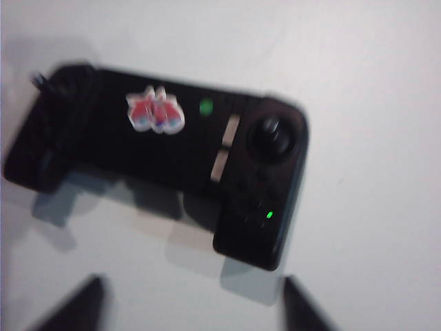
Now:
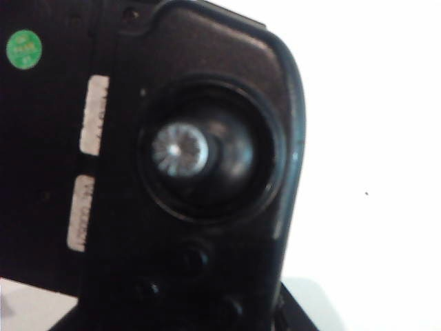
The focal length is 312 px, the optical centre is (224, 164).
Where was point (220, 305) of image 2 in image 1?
[272, 196]
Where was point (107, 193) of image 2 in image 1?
[236, 151]
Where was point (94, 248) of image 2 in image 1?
[226, 172]
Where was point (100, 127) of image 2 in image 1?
[234, 131]
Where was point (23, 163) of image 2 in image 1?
[197, 145]
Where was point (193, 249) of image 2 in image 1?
[264, 175]
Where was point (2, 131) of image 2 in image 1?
[193, 132]
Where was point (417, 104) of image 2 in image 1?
[362, 143]
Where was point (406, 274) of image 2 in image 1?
[360, 222]
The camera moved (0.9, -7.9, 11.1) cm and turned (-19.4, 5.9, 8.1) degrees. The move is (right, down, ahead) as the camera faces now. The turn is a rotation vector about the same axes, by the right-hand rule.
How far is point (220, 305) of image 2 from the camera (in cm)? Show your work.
In image 1: (272, 196)
Lens distortion: small
Corrected for the turn = (272, 196) rotated by (19.4, -5.9, -8.1) degrees = (237, 84)
Disparity in y = 84 − 305 = -221 px
Pixels from centre = 84 − 164 = -80 px
Depth = (focal length × move down − pixels from centre × move ahead) / disparity = (312 × (-7.9) − (-80) × 11.1) / (-221) = (-2464.8 − (-888)) / (-221) = -1576.8 / (-221) = 7.1 cm
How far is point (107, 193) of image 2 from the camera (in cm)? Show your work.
In image 1: (236, 151)
Lens distortion: small
Corrected for the turn = (236, 151) rotated by (19.4, -5.9, -8.1) degrees = (193, 40)
Disparity in y = 40 − 193 = -153 px
Pixels from centre = 40 − 164 = -124 px
Depth = (focal length × move down − pixels from centre × move ahead) / disparity = (312 × (-7.9) − (-124) × 11.1) / (-153) = (-2464.8 − (-1376.4)) / (-153) = -1088.4 / (-153) = 7.1 cm
